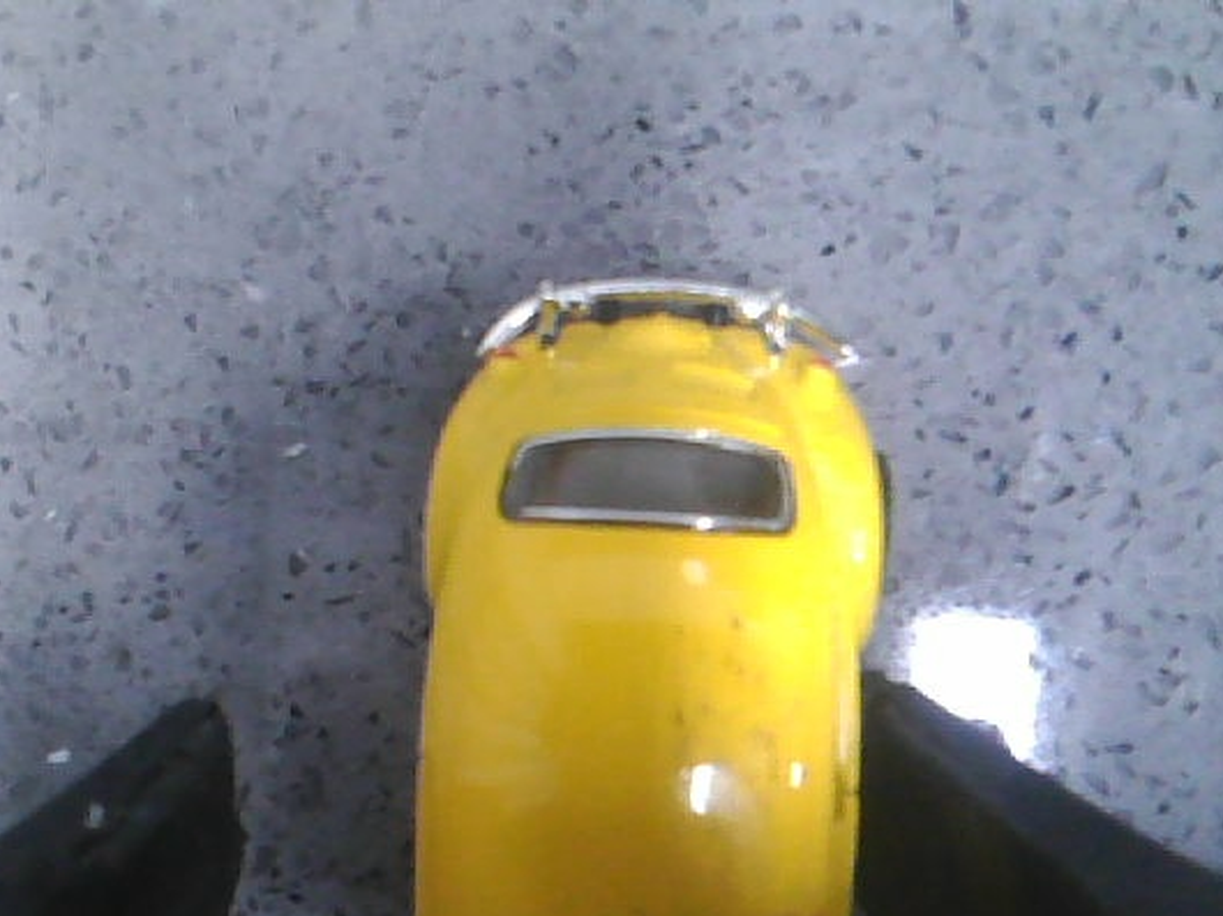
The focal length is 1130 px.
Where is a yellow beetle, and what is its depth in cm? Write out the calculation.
Position in the image: (656, 501)
Edges: (425, 688), (856, 710)
Span in the image = sqrt((856 - 425)**2 + (710 - 688)**2) = 432 px
Physical span ~ 3.4 cm
Depth = focal length * physical span / span in the image = 1130 * 3.4 / 432 = 8.9 cm
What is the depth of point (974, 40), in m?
0.13
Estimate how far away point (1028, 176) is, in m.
0.12
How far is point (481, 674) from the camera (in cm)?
9.0
